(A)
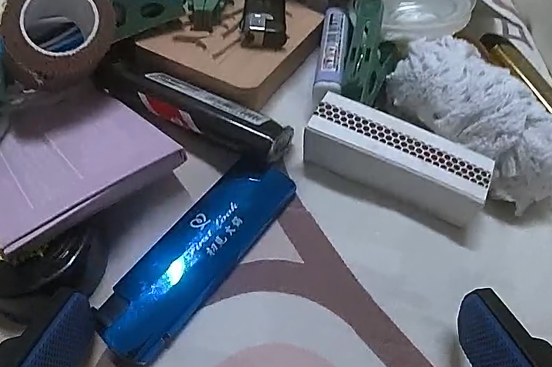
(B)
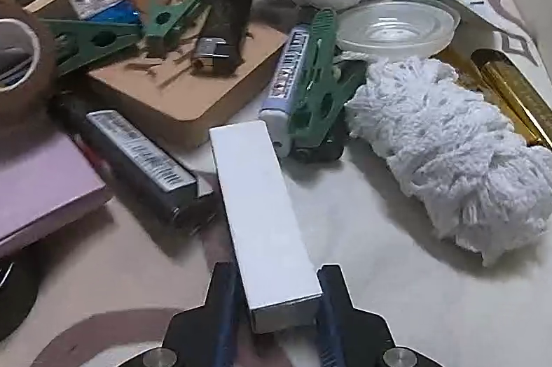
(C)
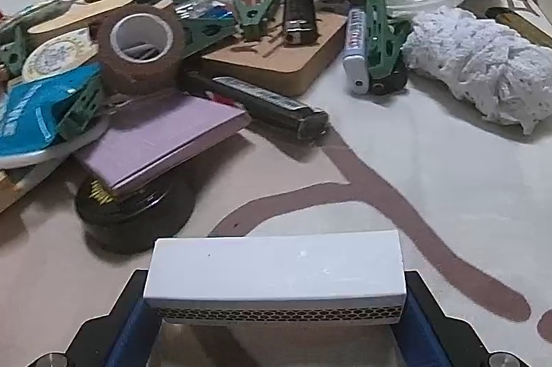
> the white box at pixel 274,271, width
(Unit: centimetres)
2.2 centimeters
